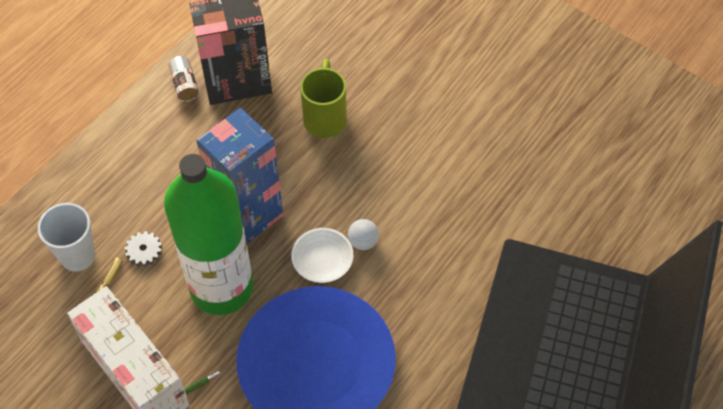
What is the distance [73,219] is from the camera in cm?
158.2

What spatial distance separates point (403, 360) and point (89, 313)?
0.412 metres

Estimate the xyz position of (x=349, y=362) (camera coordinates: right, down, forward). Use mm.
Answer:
(-16, 208, 1530)

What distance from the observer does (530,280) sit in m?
1.581

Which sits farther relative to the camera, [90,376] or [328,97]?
[328,97]

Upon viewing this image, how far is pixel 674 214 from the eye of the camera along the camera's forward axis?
1647mm

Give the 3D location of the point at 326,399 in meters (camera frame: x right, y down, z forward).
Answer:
(-0.045, 0.253, 1.504)

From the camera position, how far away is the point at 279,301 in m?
1.562

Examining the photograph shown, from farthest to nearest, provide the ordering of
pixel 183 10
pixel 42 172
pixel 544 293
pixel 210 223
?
1. pixel 183 10
2. pixel 42 172
3. pixel 544 293
4. pixel 210 223

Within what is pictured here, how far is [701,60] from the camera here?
2662 millimetres

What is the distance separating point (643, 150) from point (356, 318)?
1.645 ft

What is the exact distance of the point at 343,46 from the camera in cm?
180.1

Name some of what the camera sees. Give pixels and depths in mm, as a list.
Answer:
- bottle [209,237]: 1384 mm
- plug [199,383]: 1511 mm

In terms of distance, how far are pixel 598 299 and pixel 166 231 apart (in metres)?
0.606

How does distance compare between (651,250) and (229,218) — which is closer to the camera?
(229,218)

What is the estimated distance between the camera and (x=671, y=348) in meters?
1.401

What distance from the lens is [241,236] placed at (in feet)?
4.757

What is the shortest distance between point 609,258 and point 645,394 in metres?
0.246
